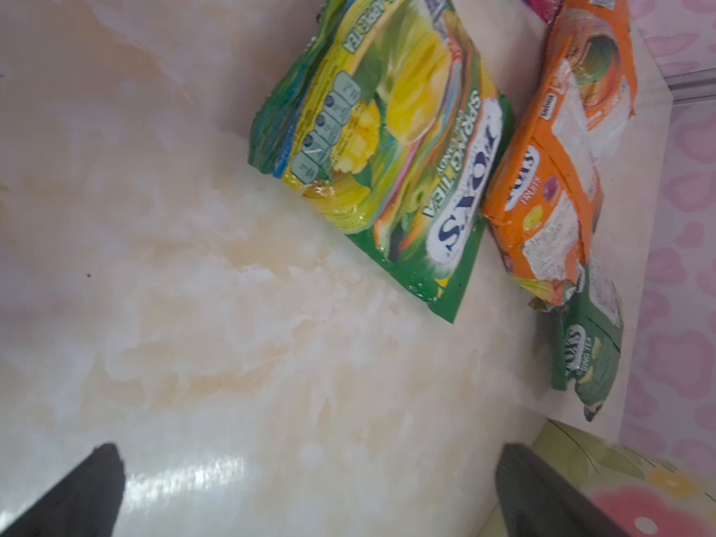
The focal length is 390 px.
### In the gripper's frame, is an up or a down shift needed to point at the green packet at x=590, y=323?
down

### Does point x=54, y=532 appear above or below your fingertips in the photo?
below

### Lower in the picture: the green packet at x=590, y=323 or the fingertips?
the fingertips

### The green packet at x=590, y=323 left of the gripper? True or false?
false

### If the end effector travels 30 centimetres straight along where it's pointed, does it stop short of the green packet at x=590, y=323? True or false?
false

